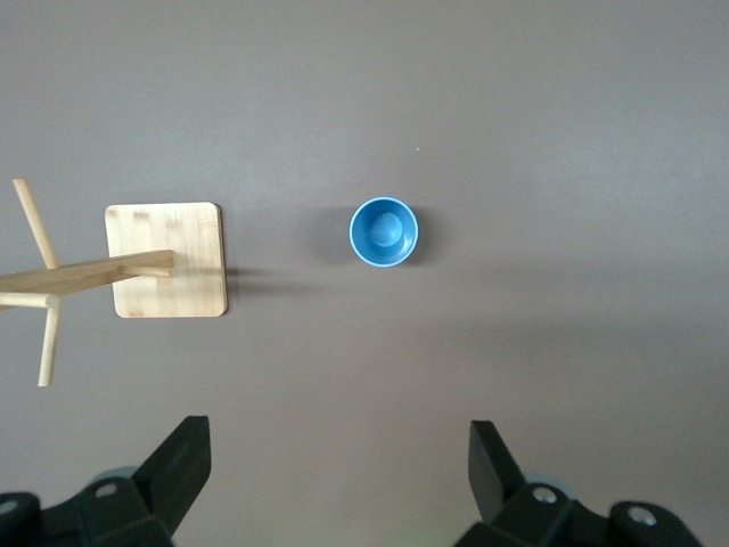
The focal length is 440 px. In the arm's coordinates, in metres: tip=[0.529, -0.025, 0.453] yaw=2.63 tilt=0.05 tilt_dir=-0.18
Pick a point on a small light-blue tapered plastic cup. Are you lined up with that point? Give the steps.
Small light-blue tapered plastic cup: at (383, 230)
Spot straight below the gripper: (375, 289)
Offset right in the image ≈ 0.011 m
Offset up in the image ≈ 0.081 m
Image right, in the arm's axes = (cos(yaw), sin(yaw)) = (cos(2.63), sin(2.63)) = (-0.872, 0.490)
Image up, in the arm's axes = (-sin(yaw), cos(yaw)) = (-0.490, -0.872)
Move = offset right * image right + offset up * image up = 0.011 * (-0.872, 0.490) + 0.081 * (-0.490, -0.872) = (-0.049, -0.065) m
New position = tip + move = (0.529, -0.025) + (-0.049, -0.065) = (0.480, -0.090) m
Length of the move = sqrt((-0.049)^2 + (-0.065)^2) = 0.081 m
Lined up (within 0.02 m)? 0.081 >= 0.02, so no
